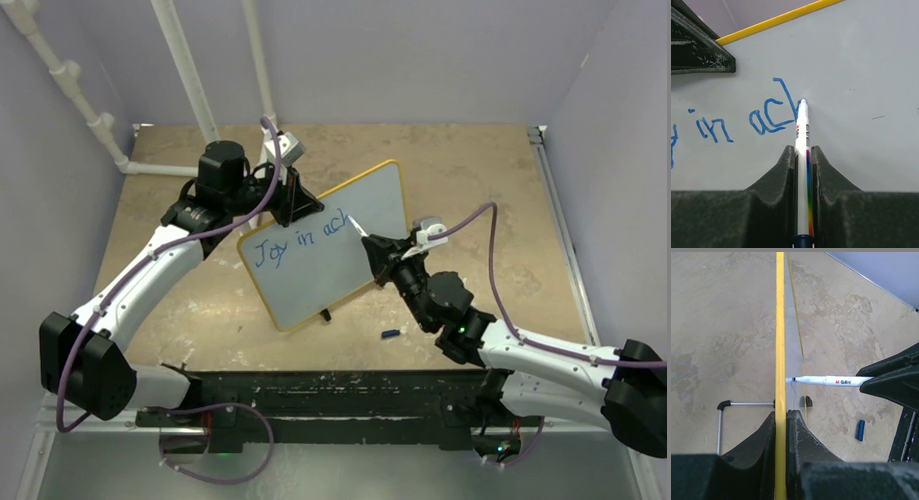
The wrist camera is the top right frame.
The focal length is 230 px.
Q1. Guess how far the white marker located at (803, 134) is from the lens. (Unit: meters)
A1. 0.157 m

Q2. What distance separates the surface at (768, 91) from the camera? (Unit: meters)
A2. 0.202 m

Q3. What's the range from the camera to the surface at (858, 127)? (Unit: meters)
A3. 0.204 m

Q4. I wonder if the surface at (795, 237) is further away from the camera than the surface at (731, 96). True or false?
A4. False

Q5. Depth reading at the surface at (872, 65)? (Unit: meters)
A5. 0.182 m

